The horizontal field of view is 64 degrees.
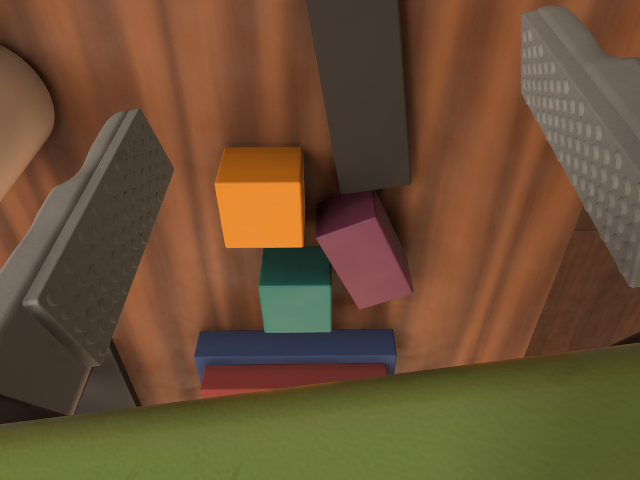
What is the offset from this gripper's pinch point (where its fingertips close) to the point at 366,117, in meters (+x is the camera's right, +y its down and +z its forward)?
(0.030, -0.046, 0.214)

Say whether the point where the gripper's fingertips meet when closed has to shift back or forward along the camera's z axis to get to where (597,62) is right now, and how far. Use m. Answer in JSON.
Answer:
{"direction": "back", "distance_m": 0.042}

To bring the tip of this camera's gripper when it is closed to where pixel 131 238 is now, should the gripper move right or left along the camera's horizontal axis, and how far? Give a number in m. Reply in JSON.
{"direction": "left", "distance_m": 0.049}

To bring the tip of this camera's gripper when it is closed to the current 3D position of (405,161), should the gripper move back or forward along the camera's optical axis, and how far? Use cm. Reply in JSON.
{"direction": "forward", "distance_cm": 23.7}

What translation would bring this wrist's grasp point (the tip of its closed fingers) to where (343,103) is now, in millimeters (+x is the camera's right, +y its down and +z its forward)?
(14, -54, 207)

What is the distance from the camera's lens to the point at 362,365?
1.659ft

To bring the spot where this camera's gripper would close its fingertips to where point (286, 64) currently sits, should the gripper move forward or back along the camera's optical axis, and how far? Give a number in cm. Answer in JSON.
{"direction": "forward", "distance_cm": 20.8}

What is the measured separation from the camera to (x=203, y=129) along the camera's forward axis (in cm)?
38.1

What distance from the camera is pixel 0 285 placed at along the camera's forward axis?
0.098 m

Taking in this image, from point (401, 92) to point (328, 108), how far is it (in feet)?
0.164

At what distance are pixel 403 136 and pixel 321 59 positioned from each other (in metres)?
0.080

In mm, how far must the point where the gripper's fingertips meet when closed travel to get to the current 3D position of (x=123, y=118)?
56

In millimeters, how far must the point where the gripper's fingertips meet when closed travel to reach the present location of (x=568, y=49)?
60

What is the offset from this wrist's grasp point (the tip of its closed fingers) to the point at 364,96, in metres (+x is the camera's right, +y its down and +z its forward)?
(0.028, -0.058, 0.204)

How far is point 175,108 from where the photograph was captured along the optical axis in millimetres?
370

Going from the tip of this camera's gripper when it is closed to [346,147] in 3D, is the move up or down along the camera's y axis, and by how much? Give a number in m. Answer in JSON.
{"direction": "up", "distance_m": 0.028}

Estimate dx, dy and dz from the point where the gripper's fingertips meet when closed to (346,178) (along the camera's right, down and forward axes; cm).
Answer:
(1.8, -0.8, 24.7)

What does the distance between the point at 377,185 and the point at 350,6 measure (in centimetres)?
13.2

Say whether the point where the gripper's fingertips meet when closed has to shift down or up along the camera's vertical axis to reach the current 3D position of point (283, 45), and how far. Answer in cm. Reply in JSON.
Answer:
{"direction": "up", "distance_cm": 9.1}

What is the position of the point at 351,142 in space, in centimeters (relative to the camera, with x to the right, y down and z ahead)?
(2.3, -7.0, 36.8)
